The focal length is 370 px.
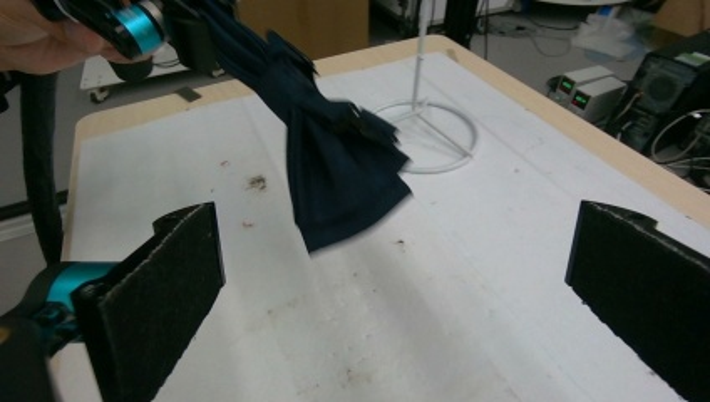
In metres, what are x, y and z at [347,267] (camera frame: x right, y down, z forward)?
(-0.006, 0.054, 0.295)

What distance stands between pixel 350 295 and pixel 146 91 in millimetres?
1785

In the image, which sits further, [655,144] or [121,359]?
[655,144]

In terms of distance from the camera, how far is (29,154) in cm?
29.4

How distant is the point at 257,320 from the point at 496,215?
0.733 ft

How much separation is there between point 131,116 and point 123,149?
81 mm

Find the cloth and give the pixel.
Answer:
[344, 168]

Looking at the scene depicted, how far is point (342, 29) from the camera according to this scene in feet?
5.962

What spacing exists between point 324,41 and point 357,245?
1736mm

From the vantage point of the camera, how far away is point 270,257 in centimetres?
30.3

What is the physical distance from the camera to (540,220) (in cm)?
32.6

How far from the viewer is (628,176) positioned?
14.69 inches

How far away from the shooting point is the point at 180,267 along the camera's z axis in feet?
0.226

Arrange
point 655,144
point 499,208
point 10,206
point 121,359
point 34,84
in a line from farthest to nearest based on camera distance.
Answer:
1. point 655,144
2. point 10,206
3. point 499,208
4. point 34,84
5. point 121,359

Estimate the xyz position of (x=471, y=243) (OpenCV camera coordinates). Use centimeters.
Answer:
(9.8, 3.7, 30.9)

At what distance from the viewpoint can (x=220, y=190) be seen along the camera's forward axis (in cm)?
36.1

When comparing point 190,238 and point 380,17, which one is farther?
point 380,17

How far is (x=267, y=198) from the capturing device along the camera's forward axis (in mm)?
352
